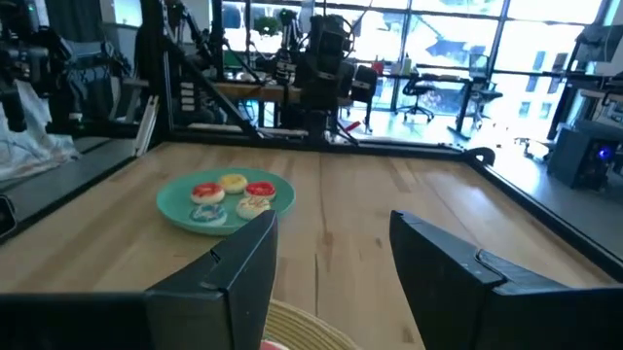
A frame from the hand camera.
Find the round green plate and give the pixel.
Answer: (175,206)
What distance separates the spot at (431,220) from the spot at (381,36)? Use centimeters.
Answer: It's about 434.3 cm.
